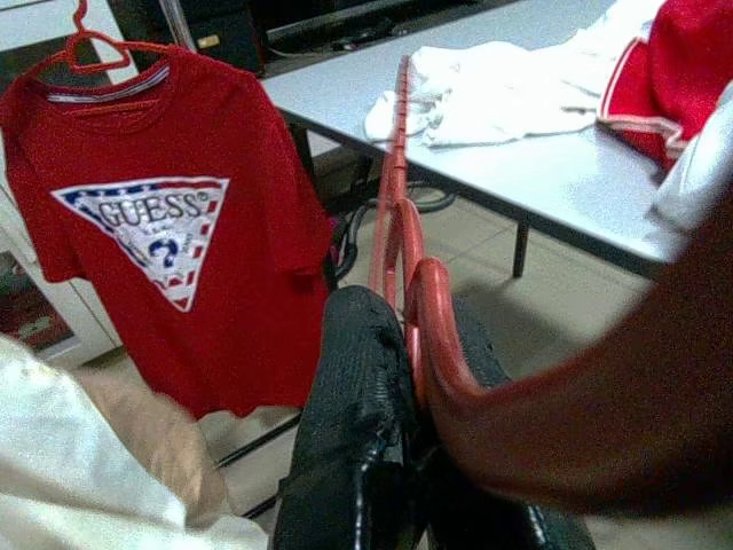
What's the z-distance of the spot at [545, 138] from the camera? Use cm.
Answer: about 47.2 cm
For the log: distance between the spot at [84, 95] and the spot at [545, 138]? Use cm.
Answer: about 52.9 cm
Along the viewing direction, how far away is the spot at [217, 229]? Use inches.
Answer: about 26.2 in
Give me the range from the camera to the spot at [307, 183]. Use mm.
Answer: about 604 mm
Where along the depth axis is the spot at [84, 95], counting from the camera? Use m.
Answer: about 0.551 m
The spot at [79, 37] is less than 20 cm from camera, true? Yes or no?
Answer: no
